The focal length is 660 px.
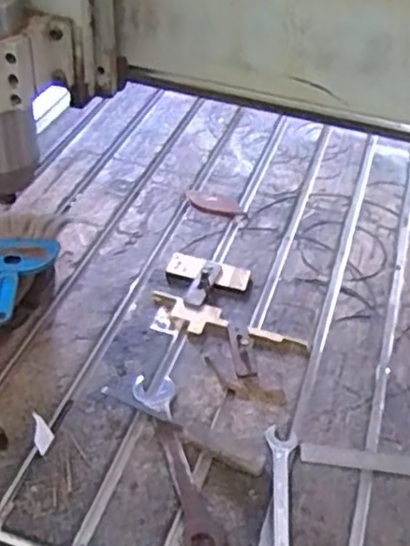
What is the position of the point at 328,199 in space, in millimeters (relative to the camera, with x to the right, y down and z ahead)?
(241, -145, 1291)

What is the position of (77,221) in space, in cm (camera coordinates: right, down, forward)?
(-23.1, -9.5, 120.5)

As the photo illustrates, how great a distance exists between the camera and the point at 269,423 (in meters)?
0.90

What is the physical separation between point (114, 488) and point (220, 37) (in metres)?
0.60

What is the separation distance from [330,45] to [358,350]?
44.8 cm

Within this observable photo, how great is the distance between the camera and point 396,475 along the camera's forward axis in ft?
2.81

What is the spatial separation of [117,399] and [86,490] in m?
0.13

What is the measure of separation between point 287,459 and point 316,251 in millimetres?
429

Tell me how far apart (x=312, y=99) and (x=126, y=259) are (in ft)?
1.43

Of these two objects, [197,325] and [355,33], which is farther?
[197,325]

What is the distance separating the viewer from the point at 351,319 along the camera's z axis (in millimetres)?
1058

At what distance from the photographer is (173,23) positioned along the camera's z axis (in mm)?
884

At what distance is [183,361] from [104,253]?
282 millimetres

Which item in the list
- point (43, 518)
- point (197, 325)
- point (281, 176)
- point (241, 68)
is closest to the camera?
point (43, 518)

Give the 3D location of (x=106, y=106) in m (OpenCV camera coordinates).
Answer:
(-0.216, -0.367, 1.444)

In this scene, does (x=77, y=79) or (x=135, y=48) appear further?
(x=135, y=48)

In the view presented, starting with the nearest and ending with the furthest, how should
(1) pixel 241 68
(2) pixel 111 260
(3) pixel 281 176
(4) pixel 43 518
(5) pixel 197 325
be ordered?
1. (4) pixel 43 518
2. (1) pixel 241 68
3. (5) pixel 197 325
4. (2) pixel 111 260
5. (3) pixel 281 176

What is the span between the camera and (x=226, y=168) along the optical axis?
1356 mm

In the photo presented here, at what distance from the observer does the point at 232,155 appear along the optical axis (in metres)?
1.40

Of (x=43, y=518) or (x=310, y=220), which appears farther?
(x=310, y=220)

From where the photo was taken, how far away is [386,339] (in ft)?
3.37

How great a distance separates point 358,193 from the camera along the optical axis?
130.7 centimetres

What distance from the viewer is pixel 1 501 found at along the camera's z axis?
31.45 inches
